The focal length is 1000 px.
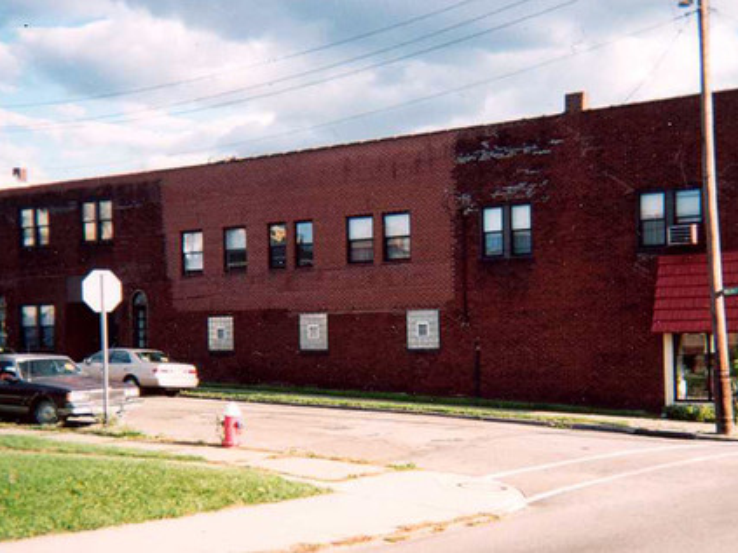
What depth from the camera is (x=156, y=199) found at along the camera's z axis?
39.1 meters

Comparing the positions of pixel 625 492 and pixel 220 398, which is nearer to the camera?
pixel 625 492

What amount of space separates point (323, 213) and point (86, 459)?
64.6ft

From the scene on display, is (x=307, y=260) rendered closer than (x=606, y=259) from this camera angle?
No

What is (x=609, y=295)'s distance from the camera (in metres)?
27.7

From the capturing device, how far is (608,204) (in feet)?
91.3

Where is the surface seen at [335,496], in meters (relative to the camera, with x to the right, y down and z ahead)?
(-0.45, 2.99, 13.68)

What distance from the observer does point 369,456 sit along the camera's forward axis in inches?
738

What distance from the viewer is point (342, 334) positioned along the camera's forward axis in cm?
3367

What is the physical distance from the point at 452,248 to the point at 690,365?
328 inches

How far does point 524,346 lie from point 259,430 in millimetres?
10036

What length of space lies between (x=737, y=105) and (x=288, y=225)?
1596 cm

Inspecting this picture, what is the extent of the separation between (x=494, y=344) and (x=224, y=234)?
1205cm

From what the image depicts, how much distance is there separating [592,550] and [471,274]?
21.0 meters

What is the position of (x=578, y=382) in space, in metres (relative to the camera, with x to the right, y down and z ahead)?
(5.96, 3.03, 28.24)

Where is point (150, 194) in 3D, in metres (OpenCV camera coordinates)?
(-8.43, -3.18, 39.32)

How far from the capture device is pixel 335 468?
54.1 feet

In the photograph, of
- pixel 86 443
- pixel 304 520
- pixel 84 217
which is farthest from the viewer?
pixel 84 217

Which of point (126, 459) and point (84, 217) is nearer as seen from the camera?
point (126, 459)

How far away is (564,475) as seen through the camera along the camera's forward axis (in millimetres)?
16251

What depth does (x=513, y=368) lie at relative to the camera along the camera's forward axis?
29724mm

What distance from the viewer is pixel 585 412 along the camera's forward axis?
26975mm

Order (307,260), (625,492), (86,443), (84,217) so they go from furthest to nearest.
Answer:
1. (84,217)
2. (307,260)
3. (86,443)
4. (625,492)
